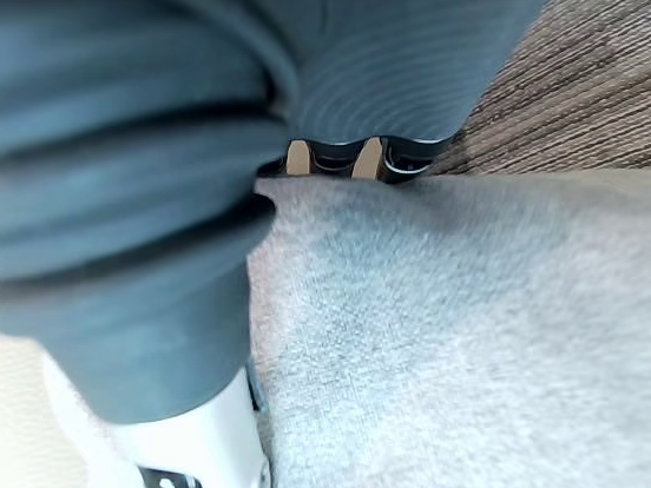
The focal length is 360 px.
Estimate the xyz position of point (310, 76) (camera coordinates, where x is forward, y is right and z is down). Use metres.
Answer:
(0.066, -0.003, -0.029)

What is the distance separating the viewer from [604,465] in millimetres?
93

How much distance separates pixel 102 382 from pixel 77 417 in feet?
0.140

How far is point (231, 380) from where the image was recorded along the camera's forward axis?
2.83 inches

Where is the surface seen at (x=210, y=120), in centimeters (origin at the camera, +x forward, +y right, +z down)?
(4.9, -1.6, -1.7)

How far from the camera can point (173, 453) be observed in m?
0.070

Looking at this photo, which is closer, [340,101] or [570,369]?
[340,101]

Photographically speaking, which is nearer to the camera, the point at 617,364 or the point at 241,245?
the point at 241,245

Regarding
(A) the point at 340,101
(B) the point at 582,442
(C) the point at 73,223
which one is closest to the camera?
(C) the point at 73,223

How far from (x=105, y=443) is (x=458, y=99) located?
0.124 metres

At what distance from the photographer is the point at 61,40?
0.035 meters

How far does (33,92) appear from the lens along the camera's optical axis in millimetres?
37

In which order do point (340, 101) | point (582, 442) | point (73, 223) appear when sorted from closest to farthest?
point (73, 223) < point (340, 101) < point (582, 442)

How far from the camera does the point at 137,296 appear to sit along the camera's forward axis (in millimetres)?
53

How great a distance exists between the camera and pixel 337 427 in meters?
0.089

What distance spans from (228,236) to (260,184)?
4.5 centimetres

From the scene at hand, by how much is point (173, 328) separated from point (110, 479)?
0.067 m

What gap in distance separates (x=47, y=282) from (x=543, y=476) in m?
0.122

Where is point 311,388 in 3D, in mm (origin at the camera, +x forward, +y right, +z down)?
(89, -3, 37)

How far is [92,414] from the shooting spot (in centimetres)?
7.4

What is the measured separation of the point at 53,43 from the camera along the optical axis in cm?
3.5

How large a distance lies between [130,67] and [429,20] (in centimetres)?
4.9

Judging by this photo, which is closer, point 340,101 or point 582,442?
point 340,101
